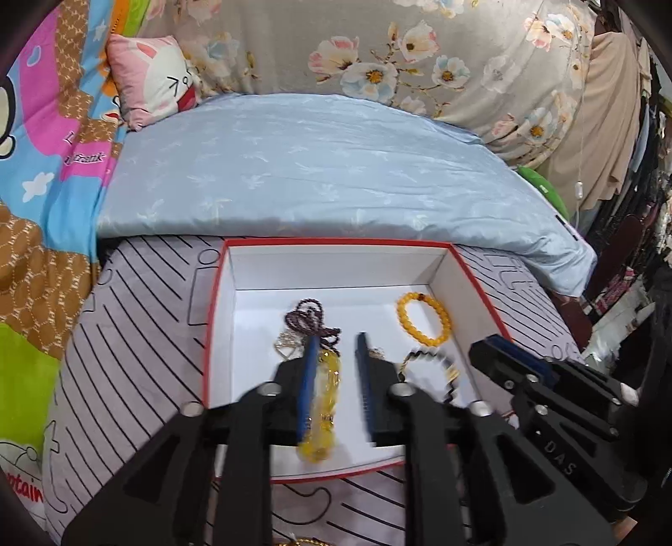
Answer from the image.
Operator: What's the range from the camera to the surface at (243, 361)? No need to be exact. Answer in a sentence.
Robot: Seen from the camera, the surface at (243, 361) lies at a depth of 20 cm.
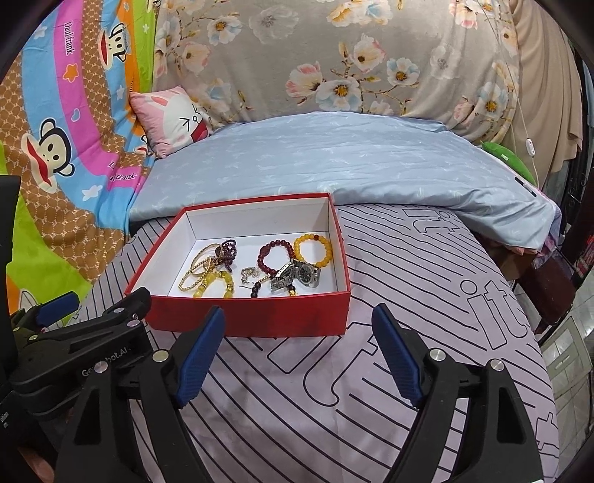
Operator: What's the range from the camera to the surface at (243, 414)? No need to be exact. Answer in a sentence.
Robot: Seen from the camera, the surface at (243, 414) lies at a depth of 16 cm.
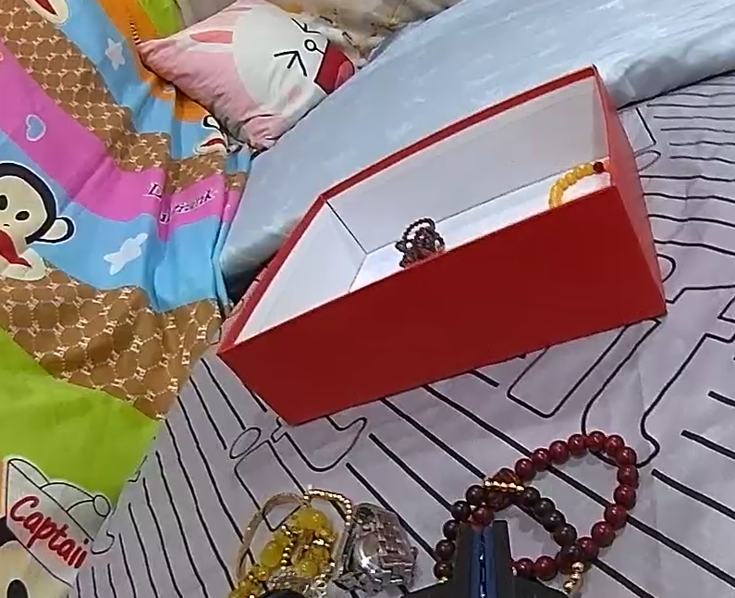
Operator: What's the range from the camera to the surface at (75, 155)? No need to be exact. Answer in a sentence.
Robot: Seen from the camera, the surface at (75, 155) lies at a depth of 75 cm.
